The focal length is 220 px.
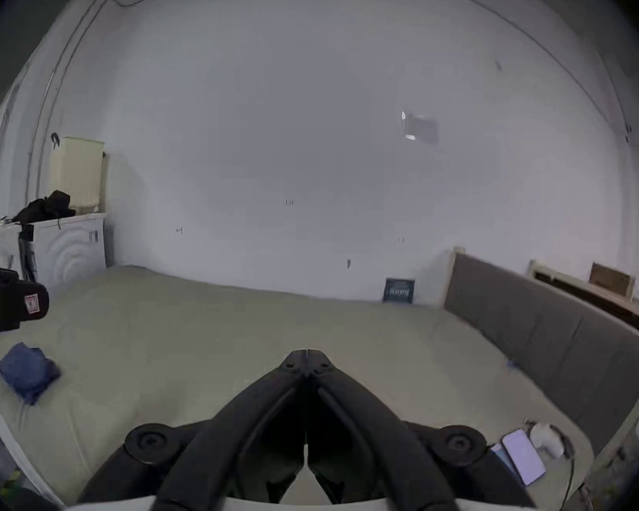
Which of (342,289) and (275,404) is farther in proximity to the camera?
(342,289)

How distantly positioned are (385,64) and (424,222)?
37.80 inches

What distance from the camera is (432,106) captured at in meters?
1.001

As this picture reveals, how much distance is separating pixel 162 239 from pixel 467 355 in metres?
1.609

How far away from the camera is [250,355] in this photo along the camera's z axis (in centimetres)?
58.7

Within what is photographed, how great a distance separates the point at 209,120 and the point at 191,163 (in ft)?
0.874

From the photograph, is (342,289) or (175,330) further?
(342,289)

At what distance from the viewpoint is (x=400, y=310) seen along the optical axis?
3.420 ft

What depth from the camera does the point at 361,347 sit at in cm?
69.9

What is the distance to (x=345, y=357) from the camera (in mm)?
640

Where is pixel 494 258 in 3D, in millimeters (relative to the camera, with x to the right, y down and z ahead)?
(1156, 20, 1179)

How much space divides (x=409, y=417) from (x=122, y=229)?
5.809ft

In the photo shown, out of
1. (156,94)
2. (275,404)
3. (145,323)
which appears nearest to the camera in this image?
(275,404)

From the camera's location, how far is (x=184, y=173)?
1050mm

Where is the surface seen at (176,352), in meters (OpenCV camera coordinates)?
(-0.405, 0.279, 0.510)

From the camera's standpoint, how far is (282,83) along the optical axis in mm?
965

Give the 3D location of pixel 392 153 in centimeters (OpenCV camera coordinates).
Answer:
(38.8, -53.8, 106.0)

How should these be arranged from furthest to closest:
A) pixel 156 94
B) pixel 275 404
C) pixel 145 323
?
pixel 156 94 → pixel 145 323 → pixel 275 404

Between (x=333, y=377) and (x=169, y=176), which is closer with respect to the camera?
(x=333, y=377)

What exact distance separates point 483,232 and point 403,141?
0.740 m

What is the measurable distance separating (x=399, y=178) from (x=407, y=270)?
0.501 m

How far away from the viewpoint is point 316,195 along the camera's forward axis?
3.601 ft

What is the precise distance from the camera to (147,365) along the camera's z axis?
1.387 ft
